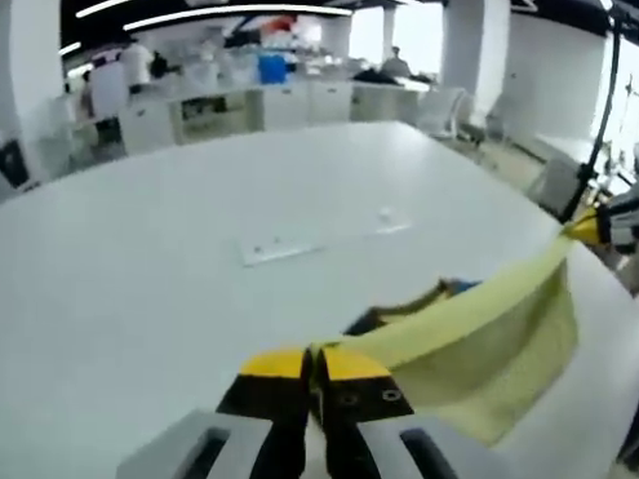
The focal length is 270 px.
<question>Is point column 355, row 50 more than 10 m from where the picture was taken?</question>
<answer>no</answer>
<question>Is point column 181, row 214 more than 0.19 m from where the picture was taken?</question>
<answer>yes</answer>
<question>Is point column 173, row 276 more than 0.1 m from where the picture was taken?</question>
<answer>yes</answer>
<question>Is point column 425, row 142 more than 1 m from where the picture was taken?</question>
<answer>no</answer>
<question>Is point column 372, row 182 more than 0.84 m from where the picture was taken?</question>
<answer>no</answer>
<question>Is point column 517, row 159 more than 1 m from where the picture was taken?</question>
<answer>yes</answer>
